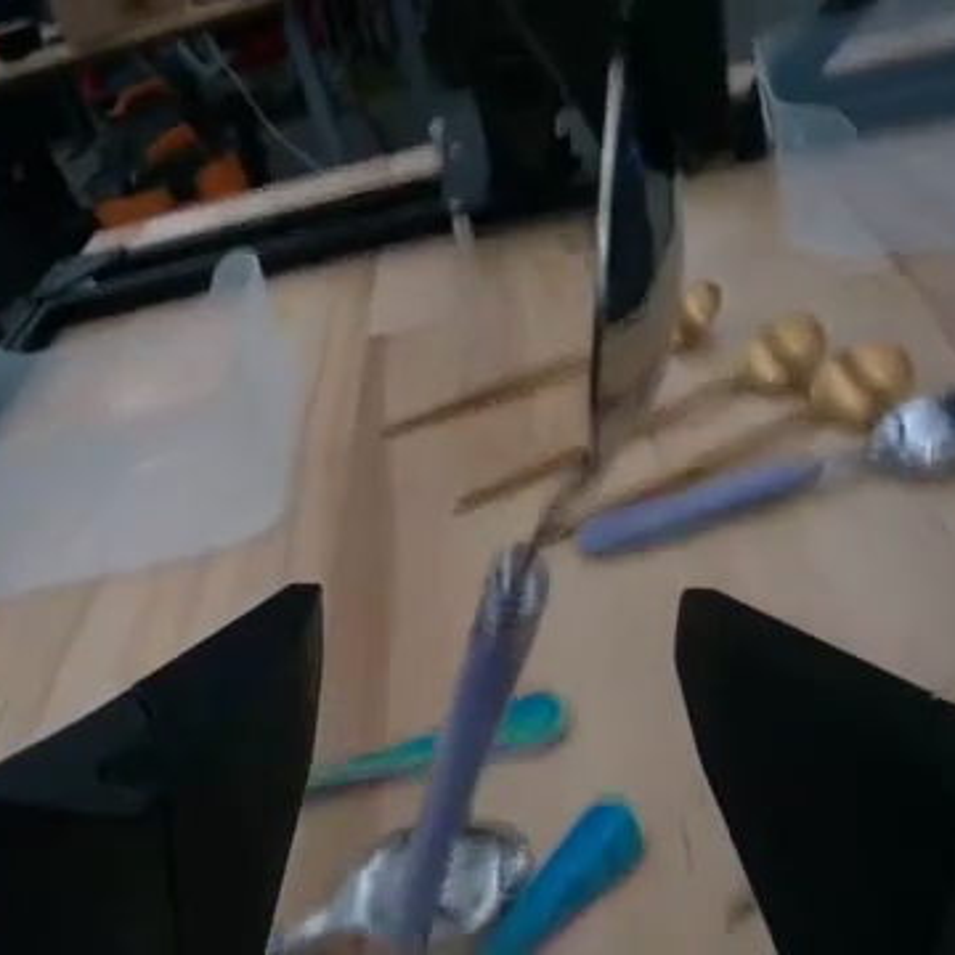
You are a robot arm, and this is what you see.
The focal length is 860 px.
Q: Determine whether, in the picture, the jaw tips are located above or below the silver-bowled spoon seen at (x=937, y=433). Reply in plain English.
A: The jaw tips appear below the silver-bowled spoon seen at (x=937, y=433) in the picture.
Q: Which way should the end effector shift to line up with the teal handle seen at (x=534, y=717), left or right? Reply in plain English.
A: I'd say right.
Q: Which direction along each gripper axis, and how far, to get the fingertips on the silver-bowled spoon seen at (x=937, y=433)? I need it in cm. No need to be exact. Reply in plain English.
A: Move 17 cm to the right, 3 cm down and 21 cm forward.
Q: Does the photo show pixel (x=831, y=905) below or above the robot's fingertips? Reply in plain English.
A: In the photo, pixel (x=831, y=905) is below the robot's fingertips.
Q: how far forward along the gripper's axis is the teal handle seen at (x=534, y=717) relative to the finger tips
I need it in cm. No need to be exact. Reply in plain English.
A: Roughly 14 cm.
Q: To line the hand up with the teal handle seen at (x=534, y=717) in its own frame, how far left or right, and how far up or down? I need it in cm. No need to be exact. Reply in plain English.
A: In the end effector's frame, pointing the fingers straight at the teal handle seen at (x=534, y=717) calls for a shift of 2 cm to the right and 11 cm down.
